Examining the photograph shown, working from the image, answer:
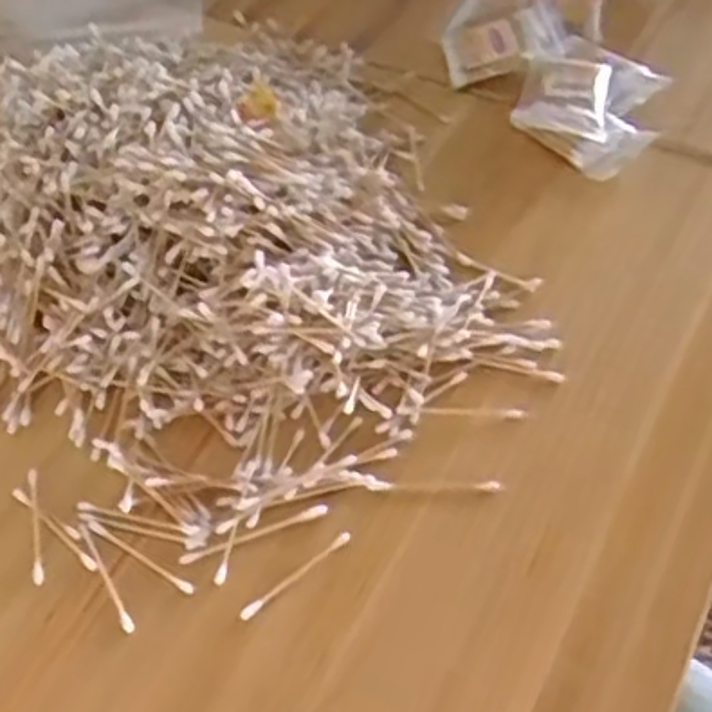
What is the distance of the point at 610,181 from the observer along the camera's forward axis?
786mm

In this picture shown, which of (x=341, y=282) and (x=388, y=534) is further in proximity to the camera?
(x=341, y=282)

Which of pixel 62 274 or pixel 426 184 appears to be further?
pixel 426 184

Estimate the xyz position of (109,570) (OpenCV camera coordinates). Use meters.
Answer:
(-0.136, 0.118, 0.560)

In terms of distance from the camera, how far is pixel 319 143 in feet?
2.437

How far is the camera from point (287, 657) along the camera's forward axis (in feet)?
1.715

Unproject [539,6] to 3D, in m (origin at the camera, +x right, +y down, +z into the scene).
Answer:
(0.155, -0.297, 0.899)

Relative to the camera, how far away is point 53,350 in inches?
25.31

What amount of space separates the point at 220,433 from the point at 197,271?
0.121 m

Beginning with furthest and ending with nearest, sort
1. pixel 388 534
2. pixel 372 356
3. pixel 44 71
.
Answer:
pixel 44 71, pixel 372 356, pixel 388 534

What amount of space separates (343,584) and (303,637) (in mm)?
38

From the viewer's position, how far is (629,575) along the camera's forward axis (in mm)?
576

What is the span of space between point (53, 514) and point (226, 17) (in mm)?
536

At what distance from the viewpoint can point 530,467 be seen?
62.1 centimetres

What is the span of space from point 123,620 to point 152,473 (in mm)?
91

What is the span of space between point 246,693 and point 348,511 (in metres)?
0.124

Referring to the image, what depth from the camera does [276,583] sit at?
556mm

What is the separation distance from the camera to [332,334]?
0.633 metres

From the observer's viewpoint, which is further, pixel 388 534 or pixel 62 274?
pixel 62 274

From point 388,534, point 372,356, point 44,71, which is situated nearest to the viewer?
point 388,534

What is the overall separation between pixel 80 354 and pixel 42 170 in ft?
0.476

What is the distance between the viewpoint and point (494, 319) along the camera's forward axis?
69.4 centimetres

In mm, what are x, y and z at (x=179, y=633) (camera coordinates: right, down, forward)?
(-93, 145, 535)
